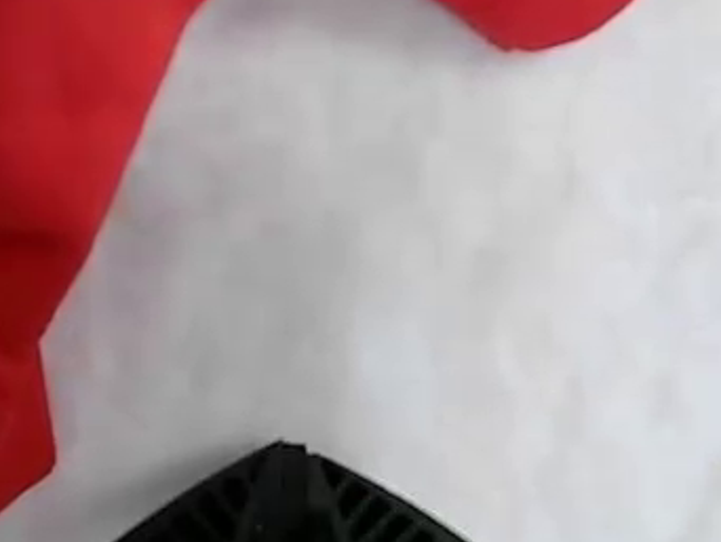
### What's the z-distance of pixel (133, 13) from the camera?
That's 86mm.

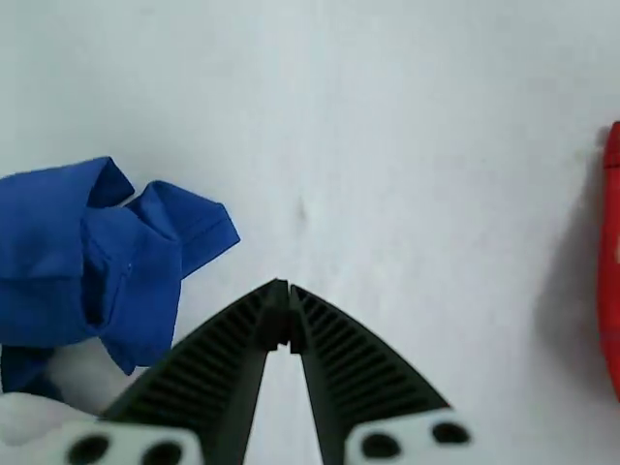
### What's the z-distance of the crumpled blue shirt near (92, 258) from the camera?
That's 164mm.

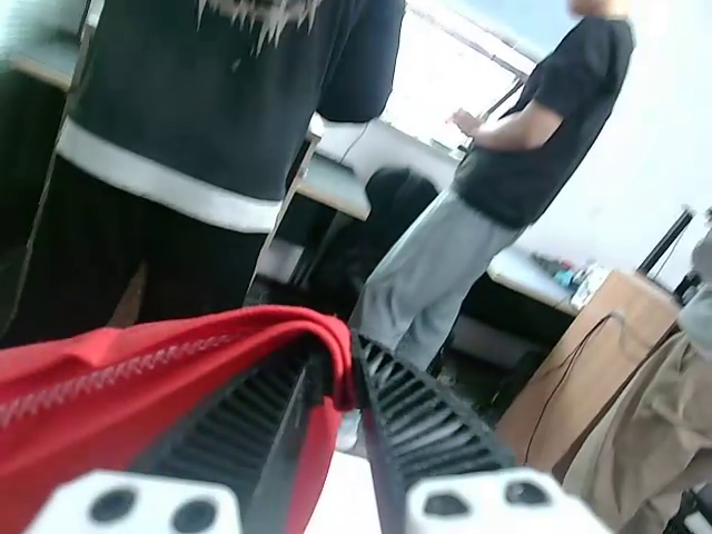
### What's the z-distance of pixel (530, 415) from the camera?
That's 2009mm.

